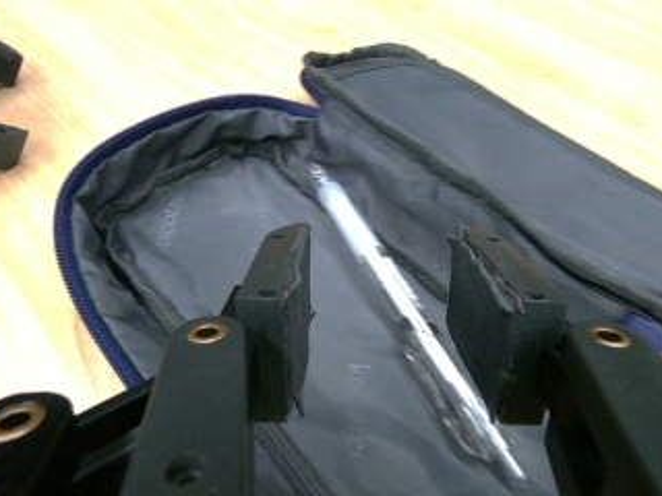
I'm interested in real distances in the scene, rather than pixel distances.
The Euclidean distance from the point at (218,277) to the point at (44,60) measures 8.4 in.
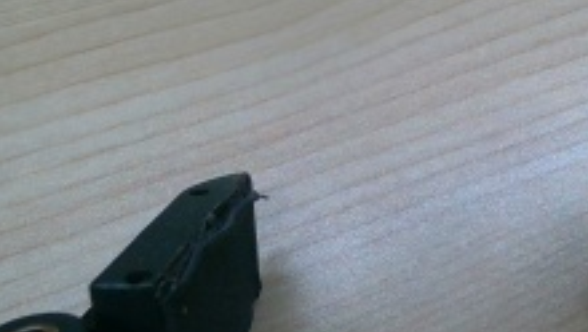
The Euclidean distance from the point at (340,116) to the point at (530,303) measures 2.2 in.
